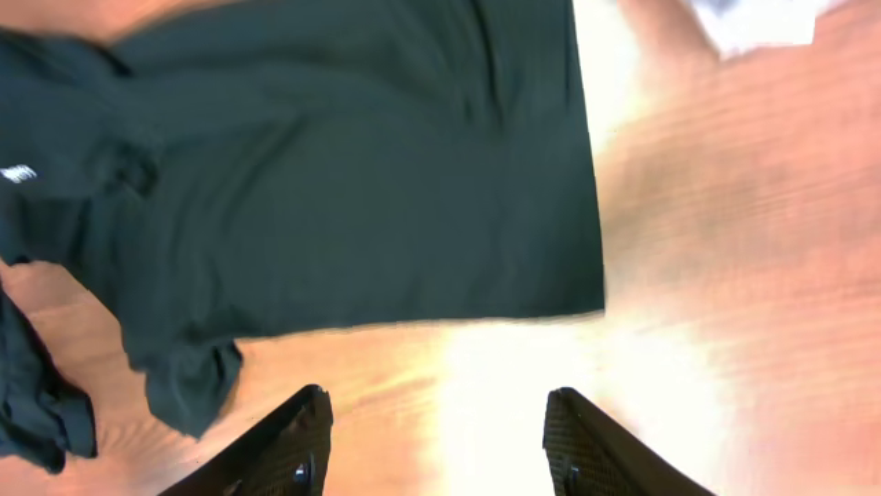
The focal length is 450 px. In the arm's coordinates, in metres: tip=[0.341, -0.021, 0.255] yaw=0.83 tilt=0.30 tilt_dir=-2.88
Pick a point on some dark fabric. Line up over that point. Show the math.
Dark fabric: at (295, 167)
Spot straight below the gripper: (525, 203)
Gap right in the image: about -0.198 m
Gap up in the image: about 0.022 m
Image right, in the arm's axes = (cos(yaw), sin(yaw)) = (cos(0.83), sin(0.83)) = (0.675, 0.738)
Image up, in the arm's axes = (-sin(yaw), cos(yaw)) = (-0.738, 0.675)
Move = gap right * image right + gap up * image up = -0.198 * (0.675, 0.738) + 0.022 * (-0.738, 0.675) = (-0.150, -0.131) m
Target = tip + move = (0.341, -0.021) + (-0.150, -0.131) = (0.191, -0.152) m
Length of the move = sqrt((-0.150)^2 + (-0.131)^2) = 0.199 m
Already lined up (within 0.02 m)? 0.199 >= 0.02, so no
